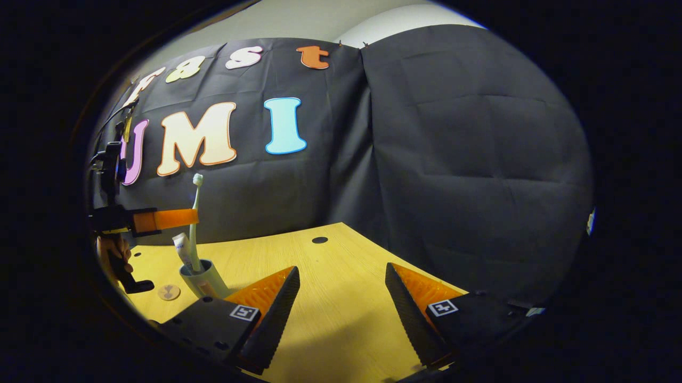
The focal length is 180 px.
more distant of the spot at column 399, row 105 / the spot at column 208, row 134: The spot at column 399, row 105.
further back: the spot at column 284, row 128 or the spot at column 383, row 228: The spot at column 383, row 228.
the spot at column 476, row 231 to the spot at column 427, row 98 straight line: 25.0 inches.
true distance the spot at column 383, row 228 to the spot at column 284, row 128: 28.8 inches.
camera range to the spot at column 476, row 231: 19.3 inches.
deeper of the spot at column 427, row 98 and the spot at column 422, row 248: The spot at column 422, row 248.
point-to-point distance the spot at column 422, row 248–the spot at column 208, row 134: 42.1 inches.
